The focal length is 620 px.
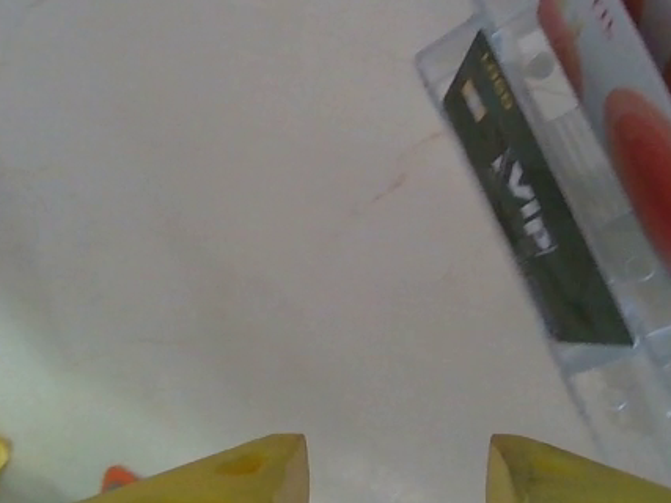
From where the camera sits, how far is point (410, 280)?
21.3 centimetres

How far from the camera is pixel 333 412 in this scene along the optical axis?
23.1cm

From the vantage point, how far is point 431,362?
0.697ft

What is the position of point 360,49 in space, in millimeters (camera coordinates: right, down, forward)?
(9, -70, 213)

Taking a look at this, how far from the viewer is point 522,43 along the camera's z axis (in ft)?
0.614

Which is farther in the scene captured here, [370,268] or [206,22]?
[206,22]

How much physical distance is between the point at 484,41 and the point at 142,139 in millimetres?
157

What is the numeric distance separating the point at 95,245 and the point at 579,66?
8.28 inches

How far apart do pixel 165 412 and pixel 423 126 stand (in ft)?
0.524

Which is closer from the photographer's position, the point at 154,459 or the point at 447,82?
the point at 447,82

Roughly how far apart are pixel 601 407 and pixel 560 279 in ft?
0.166

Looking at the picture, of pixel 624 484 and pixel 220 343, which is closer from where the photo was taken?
pixel 624 484

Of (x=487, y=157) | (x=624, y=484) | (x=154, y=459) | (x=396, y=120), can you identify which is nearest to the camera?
(x=624, y=484)

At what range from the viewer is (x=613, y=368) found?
18.5 cm

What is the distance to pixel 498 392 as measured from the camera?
0.203 metres

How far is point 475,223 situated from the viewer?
7.92 inches

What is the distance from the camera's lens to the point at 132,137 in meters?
0.260

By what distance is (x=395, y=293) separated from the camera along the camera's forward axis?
0.216m

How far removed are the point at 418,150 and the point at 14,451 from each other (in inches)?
9.58

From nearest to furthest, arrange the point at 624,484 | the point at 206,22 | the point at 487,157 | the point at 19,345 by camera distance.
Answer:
the point at 624,484, the point at 487,157, the point at 206,22, the point at 19,345

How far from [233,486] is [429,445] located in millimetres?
153

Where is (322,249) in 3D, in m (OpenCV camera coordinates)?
(-0.004, -0.001, 0.226)

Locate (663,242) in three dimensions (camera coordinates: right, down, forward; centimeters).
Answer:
(8.2, -0.2, 14.8)
